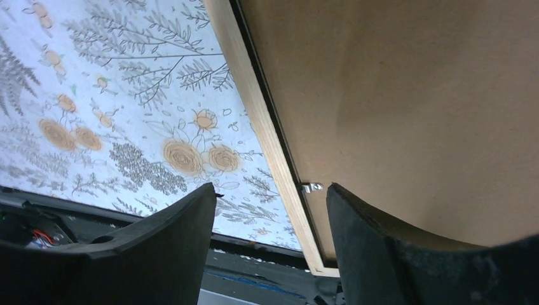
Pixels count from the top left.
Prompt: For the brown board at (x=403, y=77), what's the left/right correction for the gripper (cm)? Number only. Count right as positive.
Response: 7.1

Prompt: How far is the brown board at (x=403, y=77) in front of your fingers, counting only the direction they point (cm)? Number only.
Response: 4.4

